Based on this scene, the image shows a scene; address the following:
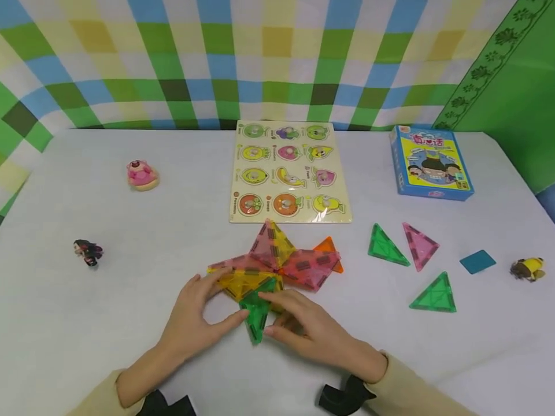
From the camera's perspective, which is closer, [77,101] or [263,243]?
[263,243]

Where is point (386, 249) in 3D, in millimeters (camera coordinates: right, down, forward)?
(189, 79, 466)

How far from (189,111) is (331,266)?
48.8 centimetres

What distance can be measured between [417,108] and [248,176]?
42.1 centimetres

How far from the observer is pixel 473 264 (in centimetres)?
44.9

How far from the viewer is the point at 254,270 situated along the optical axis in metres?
0.396

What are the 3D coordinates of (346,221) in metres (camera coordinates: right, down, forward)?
(0.126, 0.028, 0.496)

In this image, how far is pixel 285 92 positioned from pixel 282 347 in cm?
52.0

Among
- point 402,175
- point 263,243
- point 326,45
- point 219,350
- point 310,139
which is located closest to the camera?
point 219,350

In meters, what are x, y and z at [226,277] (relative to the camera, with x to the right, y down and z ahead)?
(-0.074, 0.112, 0.398)

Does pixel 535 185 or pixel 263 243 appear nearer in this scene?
pixel 263 243

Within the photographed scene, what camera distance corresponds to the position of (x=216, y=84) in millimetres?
569

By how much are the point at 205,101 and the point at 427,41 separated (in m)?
0.447

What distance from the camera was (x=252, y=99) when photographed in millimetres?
585

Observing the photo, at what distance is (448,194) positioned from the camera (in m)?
0.522

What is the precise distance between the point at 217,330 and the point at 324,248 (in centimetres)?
21.7

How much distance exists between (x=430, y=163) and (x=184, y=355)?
565mm

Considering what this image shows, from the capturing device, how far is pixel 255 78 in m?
0.541

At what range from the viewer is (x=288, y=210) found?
50.0 centimetres

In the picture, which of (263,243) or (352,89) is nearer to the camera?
(263,243)

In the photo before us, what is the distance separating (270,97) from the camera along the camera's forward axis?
0.580 m

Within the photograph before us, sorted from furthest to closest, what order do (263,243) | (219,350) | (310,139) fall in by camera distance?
(310,139), (263,243), (219,350)

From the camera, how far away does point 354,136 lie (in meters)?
0.626
